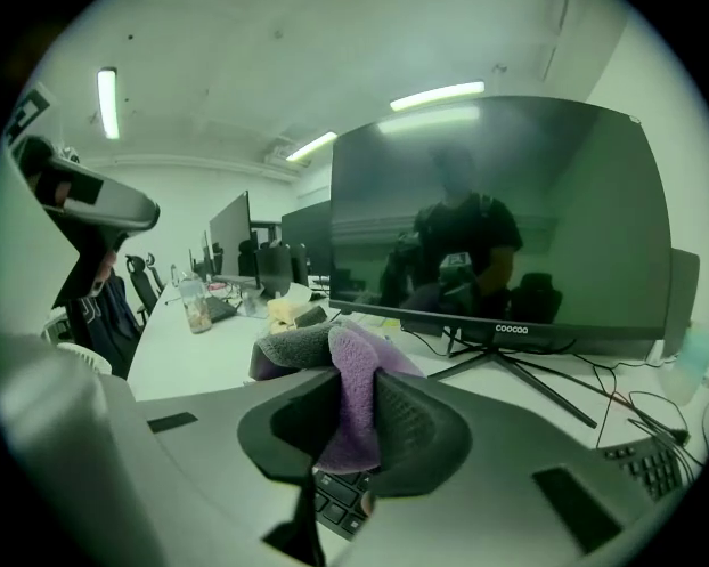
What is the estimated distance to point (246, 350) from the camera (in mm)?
386

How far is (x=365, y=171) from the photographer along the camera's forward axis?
0.285 m

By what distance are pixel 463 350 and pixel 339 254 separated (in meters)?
0.324

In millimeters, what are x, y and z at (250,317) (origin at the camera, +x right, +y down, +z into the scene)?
(-394, 128, 595)

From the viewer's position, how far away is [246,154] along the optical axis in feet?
10.253

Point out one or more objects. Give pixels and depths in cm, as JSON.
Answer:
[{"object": "purple cloth", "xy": [349, 415], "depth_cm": 9.4}]

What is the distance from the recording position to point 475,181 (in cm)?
19.1

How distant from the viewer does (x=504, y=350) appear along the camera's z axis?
27.9 cm

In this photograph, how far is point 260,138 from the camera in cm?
289.7

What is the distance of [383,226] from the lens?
10.76 inches

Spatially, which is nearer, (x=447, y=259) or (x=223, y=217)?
(x=447, y=259)

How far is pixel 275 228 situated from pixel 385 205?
4.623 m

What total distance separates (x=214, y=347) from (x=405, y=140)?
651 millimetres

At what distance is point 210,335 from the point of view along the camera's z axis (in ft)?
1.489

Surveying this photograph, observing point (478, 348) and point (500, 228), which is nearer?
point (500, 228)

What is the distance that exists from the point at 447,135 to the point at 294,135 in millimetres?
4528

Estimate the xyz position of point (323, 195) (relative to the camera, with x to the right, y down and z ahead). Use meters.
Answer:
(-0.751, -2.086, 3.841)
